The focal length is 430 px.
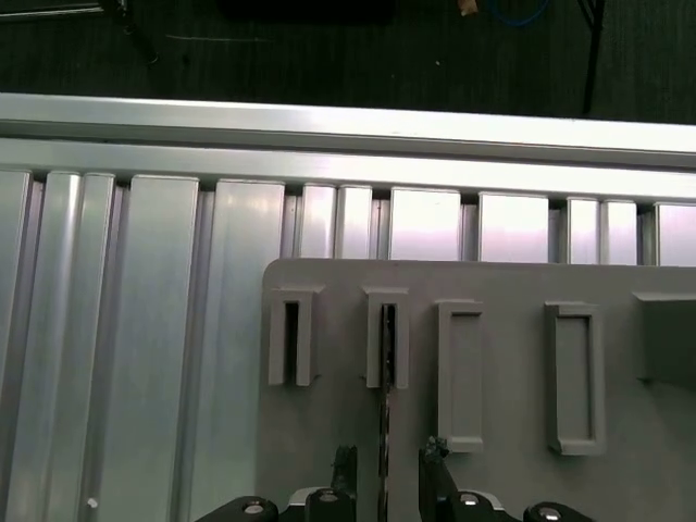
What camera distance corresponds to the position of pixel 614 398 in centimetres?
17.8

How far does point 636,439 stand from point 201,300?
193 millimetres

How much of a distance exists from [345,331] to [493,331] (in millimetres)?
62

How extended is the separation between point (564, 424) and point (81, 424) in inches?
7.94

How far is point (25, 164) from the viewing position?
0.627ft

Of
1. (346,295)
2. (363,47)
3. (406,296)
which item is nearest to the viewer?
(406,296)

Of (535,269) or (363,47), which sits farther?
(363,47)

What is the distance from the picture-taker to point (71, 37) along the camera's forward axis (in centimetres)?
101.6

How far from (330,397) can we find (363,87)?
93.3cm

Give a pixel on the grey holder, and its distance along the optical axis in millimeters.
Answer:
(511, 283), 181 millimeters

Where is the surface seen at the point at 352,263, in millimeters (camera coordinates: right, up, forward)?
(3, 1, 182)

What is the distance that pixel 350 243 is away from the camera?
0.19m

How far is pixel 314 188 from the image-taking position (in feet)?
0.63

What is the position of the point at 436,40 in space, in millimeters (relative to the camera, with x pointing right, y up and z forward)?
(210, 527, 998)

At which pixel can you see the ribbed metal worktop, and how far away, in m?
(132, 327), 0.187 m

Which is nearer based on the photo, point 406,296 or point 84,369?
point 406,296

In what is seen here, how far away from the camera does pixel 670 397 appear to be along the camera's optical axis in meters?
0.18

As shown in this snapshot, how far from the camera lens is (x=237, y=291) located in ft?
0.61

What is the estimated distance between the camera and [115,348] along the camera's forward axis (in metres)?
0.19
